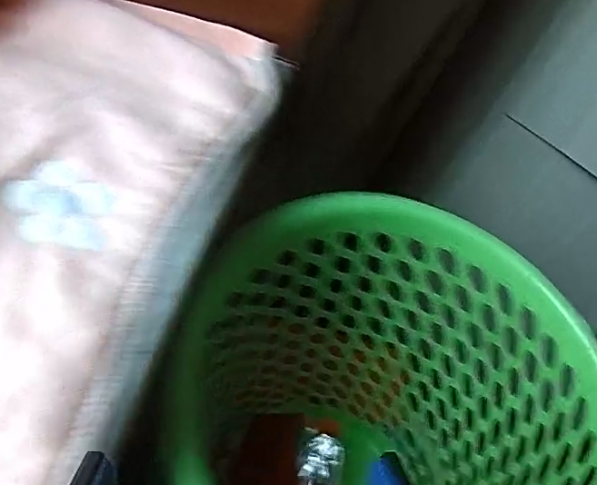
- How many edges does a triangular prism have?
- Nine
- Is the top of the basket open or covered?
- Open
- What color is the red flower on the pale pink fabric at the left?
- The flower is light blue, not red
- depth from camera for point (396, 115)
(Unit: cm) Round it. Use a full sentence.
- In camera coordinates, point (396, 115) has a depth of 72cm.
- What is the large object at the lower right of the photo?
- A green plastic basket with holes
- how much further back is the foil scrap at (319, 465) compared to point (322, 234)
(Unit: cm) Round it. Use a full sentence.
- In this image, the foil scrap at (319, 465) is behind point (322, 234) by roughly 7cm.
